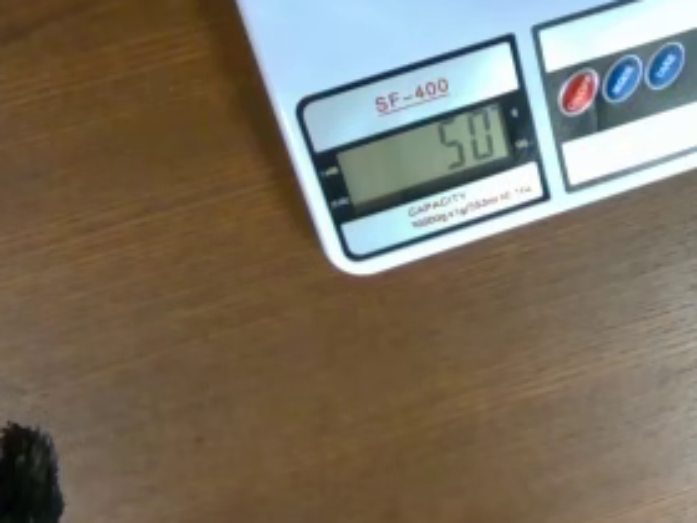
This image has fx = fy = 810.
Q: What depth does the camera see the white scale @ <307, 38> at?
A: About 229 millimetres.
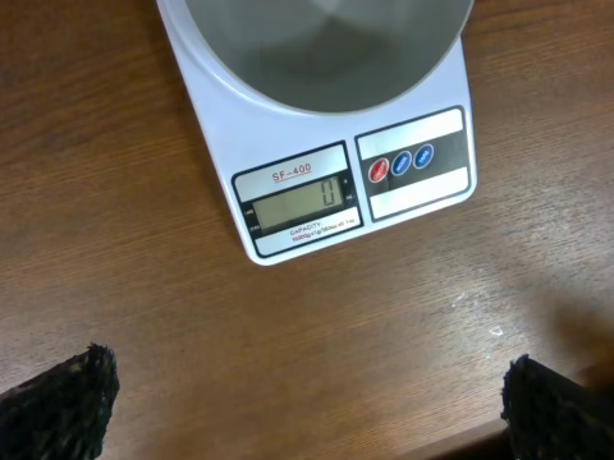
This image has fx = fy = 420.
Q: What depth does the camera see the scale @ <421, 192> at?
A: About 258 millimetres.
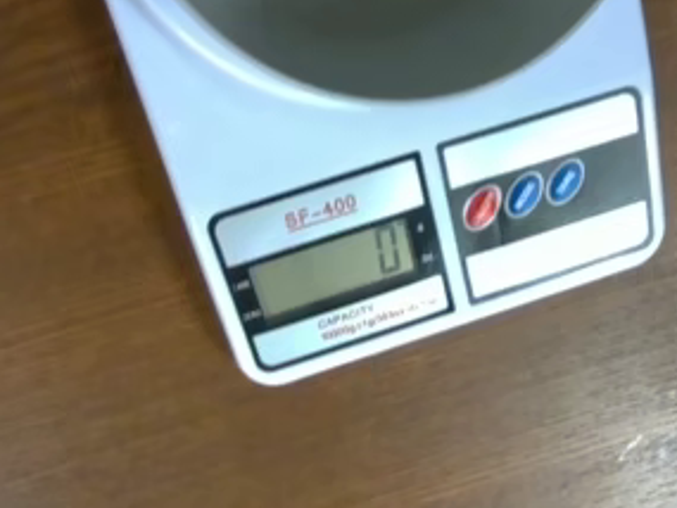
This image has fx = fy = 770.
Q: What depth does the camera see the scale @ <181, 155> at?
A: About 229 millimetres.
